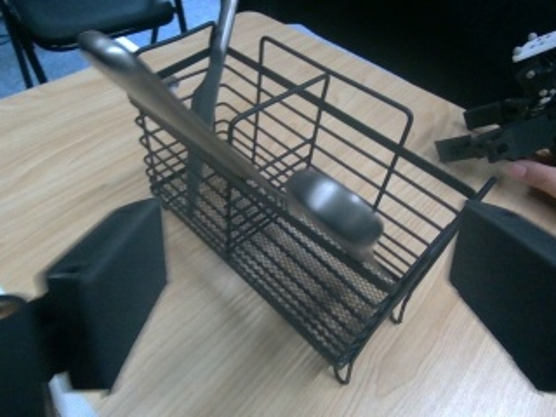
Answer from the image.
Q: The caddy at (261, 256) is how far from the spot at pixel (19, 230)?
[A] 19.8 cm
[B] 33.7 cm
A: [A]
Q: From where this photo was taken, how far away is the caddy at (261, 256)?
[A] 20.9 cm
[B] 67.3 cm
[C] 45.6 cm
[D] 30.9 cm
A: [D]
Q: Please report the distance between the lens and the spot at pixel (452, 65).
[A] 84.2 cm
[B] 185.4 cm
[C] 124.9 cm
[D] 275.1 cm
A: [C]
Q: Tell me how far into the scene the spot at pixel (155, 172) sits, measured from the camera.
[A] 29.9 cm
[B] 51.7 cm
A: [A]
